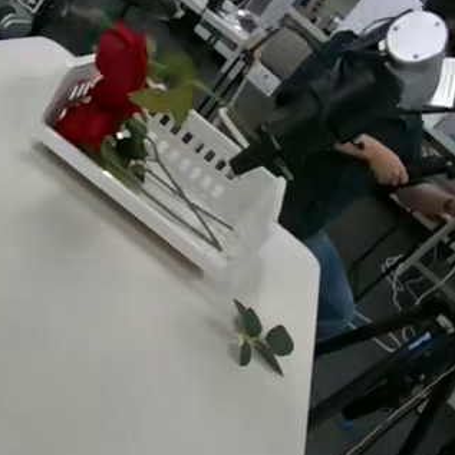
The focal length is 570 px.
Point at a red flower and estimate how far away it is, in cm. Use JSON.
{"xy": [122, 59], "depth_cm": 73.8}
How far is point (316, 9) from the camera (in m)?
5.388
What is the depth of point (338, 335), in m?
1.646
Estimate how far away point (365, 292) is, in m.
3.439
